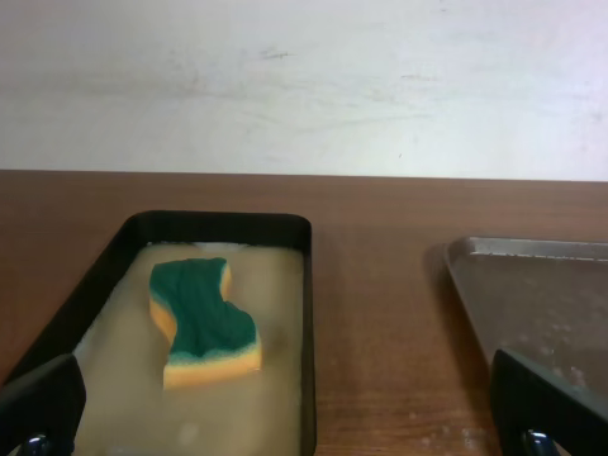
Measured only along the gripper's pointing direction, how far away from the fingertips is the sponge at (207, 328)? 16.2 cm from the fingertips.
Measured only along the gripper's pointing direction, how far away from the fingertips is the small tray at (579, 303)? 23.1 cm from the fingertips.
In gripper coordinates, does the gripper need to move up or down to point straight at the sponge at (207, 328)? In the gripper frame, the vertical direction toward the sponge at (207, 328) is down.
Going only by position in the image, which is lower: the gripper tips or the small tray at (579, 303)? The gripper tips are lower in the image.
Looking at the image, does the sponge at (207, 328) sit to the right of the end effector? no
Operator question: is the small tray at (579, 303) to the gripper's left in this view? no
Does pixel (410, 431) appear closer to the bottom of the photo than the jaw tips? Yes.
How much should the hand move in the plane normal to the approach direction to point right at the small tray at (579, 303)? You'd move 26.4 cm to the right and 15.0 cm down.
